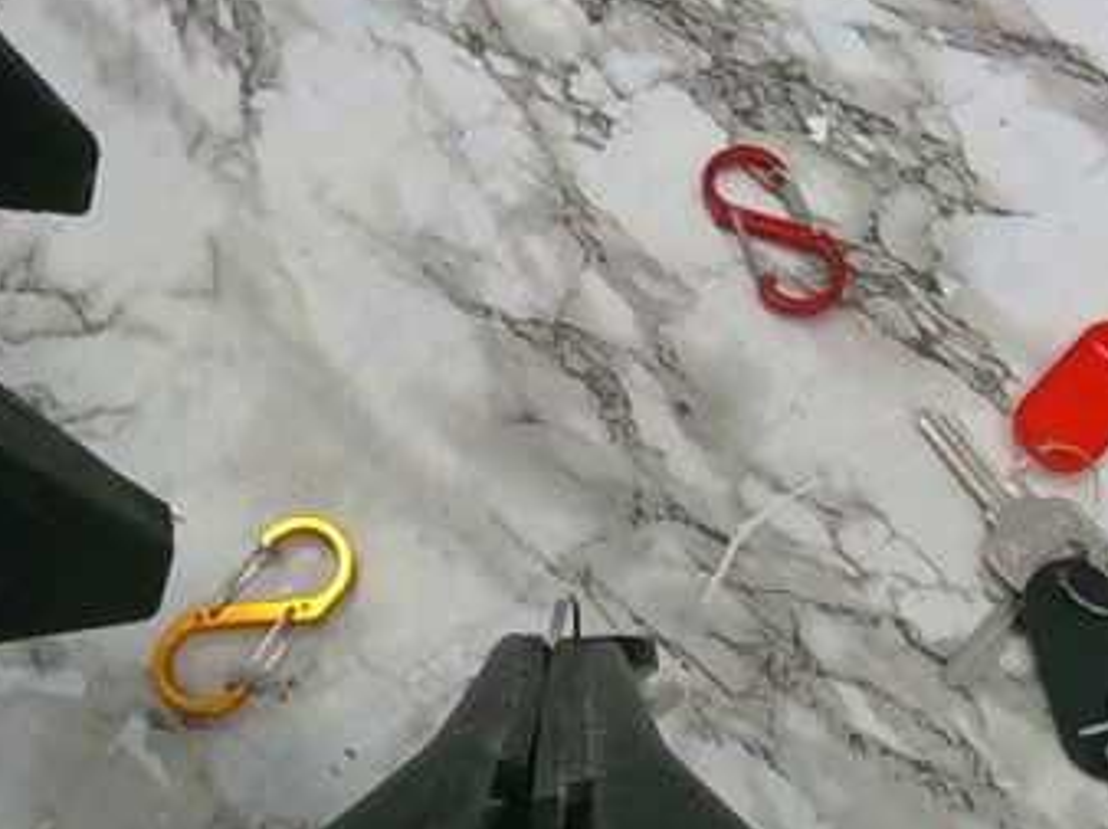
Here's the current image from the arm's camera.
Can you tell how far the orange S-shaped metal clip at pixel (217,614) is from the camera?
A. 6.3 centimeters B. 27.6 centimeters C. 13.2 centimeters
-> B
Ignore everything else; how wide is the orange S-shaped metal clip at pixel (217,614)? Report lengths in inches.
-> 0.8 inches
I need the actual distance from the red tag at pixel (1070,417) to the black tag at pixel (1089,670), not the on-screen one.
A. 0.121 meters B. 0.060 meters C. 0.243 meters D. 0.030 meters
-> B
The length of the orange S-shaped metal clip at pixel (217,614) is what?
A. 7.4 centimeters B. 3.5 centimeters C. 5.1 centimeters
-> C
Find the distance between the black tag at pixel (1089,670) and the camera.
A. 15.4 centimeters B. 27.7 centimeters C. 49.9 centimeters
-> B
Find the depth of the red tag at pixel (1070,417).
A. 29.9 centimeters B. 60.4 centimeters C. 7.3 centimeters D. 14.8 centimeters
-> A
